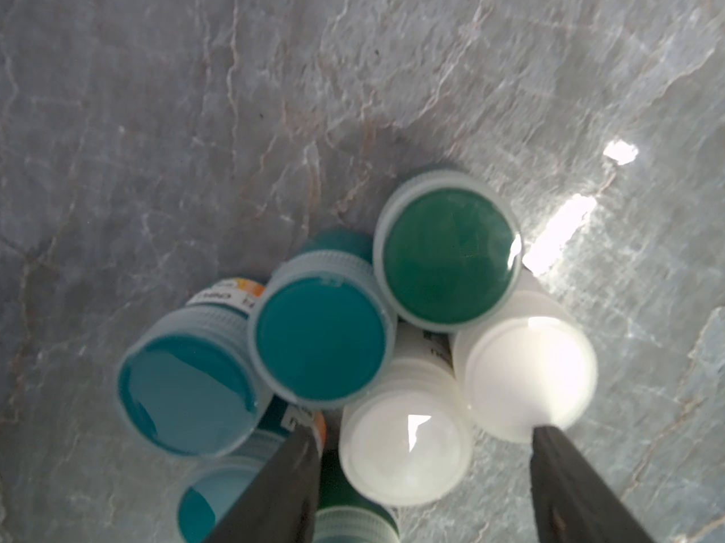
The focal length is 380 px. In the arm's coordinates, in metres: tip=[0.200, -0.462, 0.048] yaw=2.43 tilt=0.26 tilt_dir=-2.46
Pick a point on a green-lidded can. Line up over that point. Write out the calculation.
Green-lidded can: at (448, 249)
Spot straight below the gripper: (418, 446)
Offset right in the picture: about 0.006 m
Offset up in the picture: about 0.048 m
Picture right, in the arm's axes = (cos(yaw), sin(yaw)) = (cos(2.43), sin(2.43)) = (-0.757, 0.653)
Picture up, in the arm's axes = (-sin(yaw), cos(yaw)) = (-0.653, -0.757)
Move = offset right * picture right + offset up * picture up = 0.006 * (-0.757, 0.653) + 0.048 * (-0.653, -0.757) = (-0.036, -0.032) m
Target = tip + move = (0.200, -0.462) + (-0.036, -0.032) = (0.164, -0.494) m
Distance to move = sqrt((-0.036)^2 + (-0.032)^2) = 0.048 m
Already lined up (within 0.02 m)? 0.048 >= 0.02, so no
